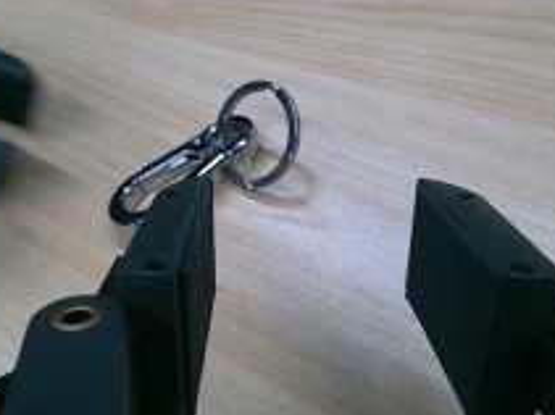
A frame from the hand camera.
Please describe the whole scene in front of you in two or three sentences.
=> My two dark gripper fingers are open above a light surface with a wood-grain pattern. Beyond the left finger lies a shiny metal clip with a round split ring attached to it. Part of a dark, blurry object shows at the left edge of the view.
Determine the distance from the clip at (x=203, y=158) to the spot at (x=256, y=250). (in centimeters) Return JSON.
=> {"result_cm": 3.4}
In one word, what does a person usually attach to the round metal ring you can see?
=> Keys
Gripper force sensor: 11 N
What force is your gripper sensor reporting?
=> It reads 11 N.
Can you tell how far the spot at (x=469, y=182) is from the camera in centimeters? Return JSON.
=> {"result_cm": 14.9}
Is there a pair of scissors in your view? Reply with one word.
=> No
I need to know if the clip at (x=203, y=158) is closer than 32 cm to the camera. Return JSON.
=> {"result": true}
